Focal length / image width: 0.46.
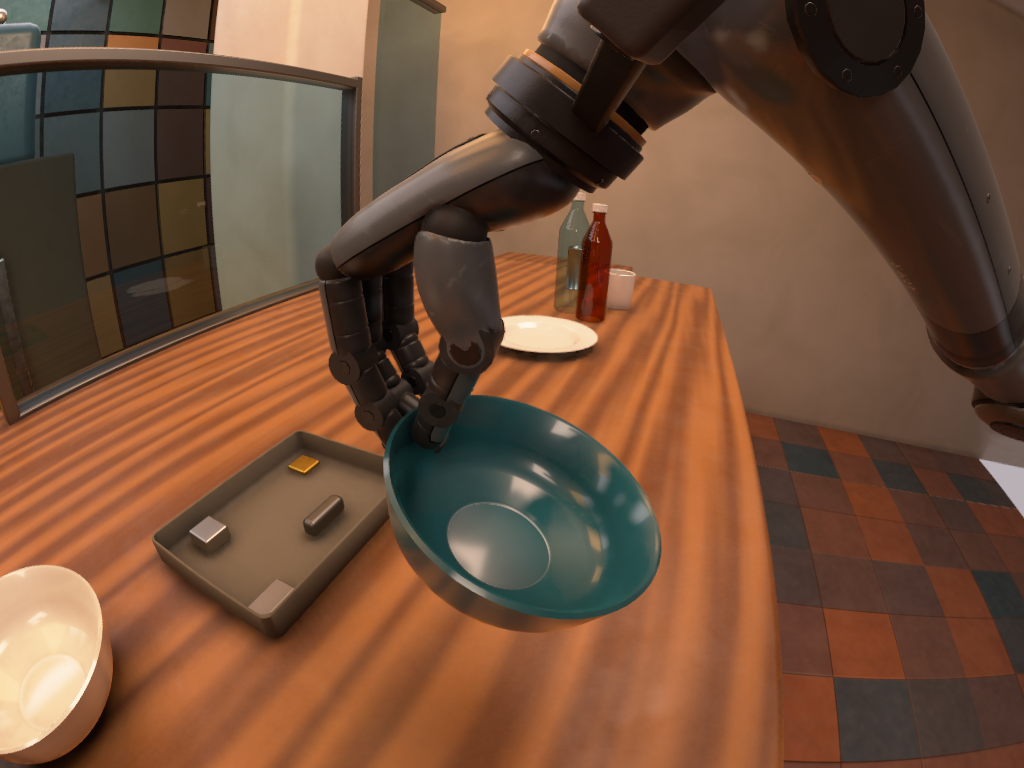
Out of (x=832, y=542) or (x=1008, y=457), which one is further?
(x=1008, y=457)

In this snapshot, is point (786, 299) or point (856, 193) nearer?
point (856, 193)

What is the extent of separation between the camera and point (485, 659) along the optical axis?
0.287 m

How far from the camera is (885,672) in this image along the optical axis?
39.59 inches

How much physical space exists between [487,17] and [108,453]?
10.046 ft

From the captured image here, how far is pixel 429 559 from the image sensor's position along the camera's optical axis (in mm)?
154

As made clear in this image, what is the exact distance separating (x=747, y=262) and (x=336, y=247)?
9.009 feet

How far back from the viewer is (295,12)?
3.854 ft

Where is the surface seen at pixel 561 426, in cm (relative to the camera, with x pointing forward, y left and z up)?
(26.4, -2.8, -2.4)

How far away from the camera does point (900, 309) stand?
7.021 feet

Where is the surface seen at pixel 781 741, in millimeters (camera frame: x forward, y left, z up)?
(211, -179, -238)

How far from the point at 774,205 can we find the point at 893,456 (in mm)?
1736

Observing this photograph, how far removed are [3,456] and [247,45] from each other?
5.503ft

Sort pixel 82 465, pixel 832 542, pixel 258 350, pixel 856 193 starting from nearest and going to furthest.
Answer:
pixel 856 193 → pixel 82 465 → pixel 258 350 → pixel 832 542

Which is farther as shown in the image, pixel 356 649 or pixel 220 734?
pixel 356 649

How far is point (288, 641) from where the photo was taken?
0.916ft

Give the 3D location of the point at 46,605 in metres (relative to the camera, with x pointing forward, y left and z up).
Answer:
(0.210, 0.372, -0.177)

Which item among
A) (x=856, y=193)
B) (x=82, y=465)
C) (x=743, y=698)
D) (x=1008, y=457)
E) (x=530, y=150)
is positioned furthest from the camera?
(x=1008, y=457)

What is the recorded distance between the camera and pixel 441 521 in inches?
8.80

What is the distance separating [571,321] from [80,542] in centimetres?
90.4

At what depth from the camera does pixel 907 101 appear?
0.070 m

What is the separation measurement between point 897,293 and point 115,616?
3.319m

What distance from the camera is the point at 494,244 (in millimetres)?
2921
